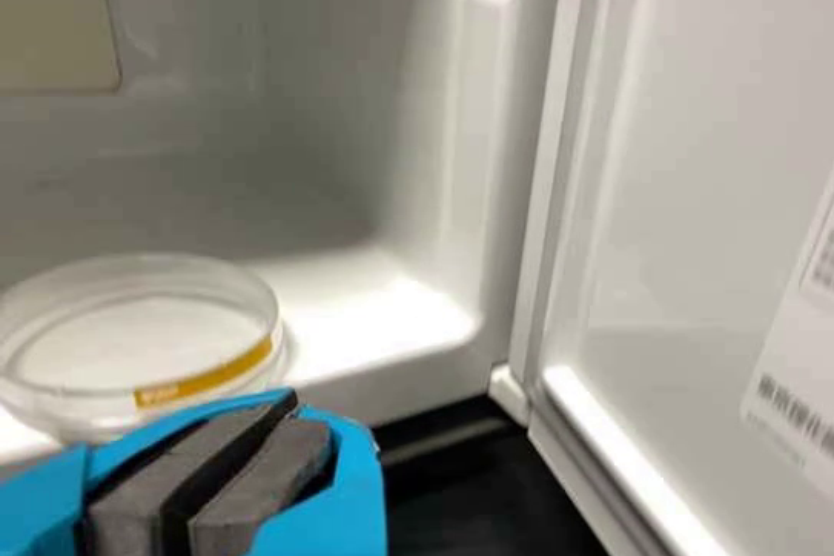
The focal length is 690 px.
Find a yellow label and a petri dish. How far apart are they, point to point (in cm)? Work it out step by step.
Yellow label: at (151, 397), depth ~ 22.3 cm
Petri dish: at (114, 343), depth ~ 27.7 cm
Gap in the image plane ~ 4.5 cm
Depth gap = 27.7 - 22.3 = 5.4 cm
Straight-line distance = sqrt(gap in the image plane**2 + depth gap**2) = sqrt(4.5**2 + 5.4**2) = 7.0 cm
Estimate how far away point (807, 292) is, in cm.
15.9
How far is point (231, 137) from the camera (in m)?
0.48
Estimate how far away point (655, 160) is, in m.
0.20
